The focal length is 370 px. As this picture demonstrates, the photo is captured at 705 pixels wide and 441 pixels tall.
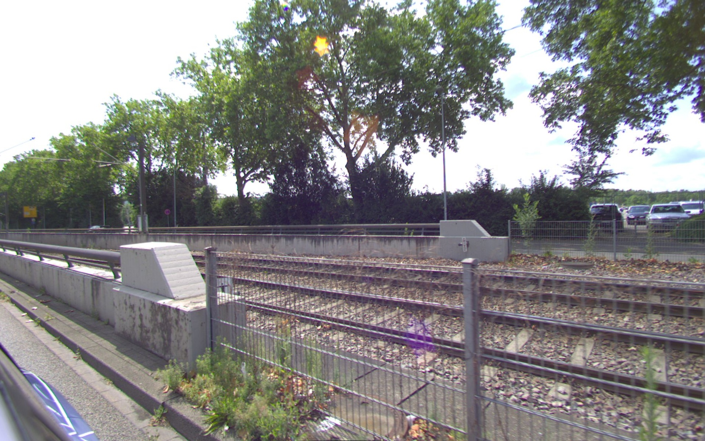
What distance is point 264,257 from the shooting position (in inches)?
673

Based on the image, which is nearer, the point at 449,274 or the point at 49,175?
the point at 449,274

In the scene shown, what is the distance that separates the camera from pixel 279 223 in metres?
31.9

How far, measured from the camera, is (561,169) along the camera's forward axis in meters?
18.9

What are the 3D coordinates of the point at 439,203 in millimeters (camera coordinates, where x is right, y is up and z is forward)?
(5919, 1003, 23375)

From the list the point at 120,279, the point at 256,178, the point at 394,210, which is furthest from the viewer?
the point at 256,178

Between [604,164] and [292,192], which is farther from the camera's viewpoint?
[292,192]

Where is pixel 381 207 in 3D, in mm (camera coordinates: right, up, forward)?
(2368, 803, 25092)

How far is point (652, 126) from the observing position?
16.6 m

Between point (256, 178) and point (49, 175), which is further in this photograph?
point (49, 175)

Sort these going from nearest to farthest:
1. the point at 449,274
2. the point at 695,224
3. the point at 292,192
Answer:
1. the point at 449,274
2. the point at 695,224
3. the point at 292,192

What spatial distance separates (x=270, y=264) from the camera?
14.6 meters

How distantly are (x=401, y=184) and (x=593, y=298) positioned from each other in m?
18.4

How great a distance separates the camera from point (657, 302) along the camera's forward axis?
20.7 feet

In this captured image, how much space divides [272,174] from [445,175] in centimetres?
1643

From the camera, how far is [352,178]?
26.7 m

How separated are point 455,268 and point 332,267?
4239 millimetres

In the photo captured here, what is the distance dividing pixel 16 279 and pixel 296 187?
21.9m

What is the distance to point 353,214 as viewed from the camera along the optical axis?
92.8 feet

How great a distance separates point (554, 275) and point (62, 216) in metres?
95.2

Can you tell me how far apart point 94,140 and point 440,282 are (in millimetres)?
47829

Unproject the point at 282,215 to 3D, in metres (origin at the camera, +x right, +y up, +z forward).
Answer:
(-5.51, 0.30, 31.50)

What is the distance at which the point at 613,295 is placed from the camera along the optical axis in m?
6.82
